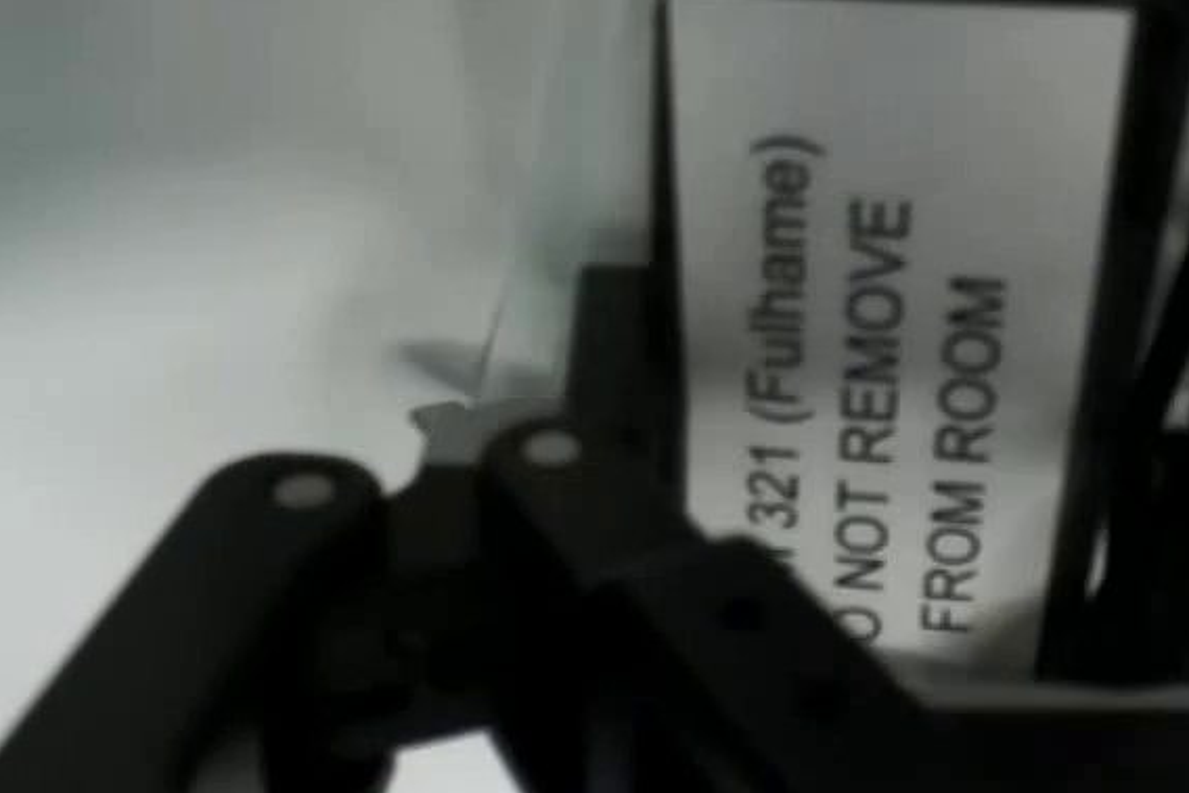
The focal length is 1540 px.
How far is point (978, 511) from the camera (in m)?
0.159
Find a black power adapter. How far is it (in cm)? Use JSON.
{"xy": [905, 160], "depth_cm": 14.4}
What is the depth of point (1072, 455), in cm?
15.6
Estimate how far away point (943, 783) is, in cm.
7.8
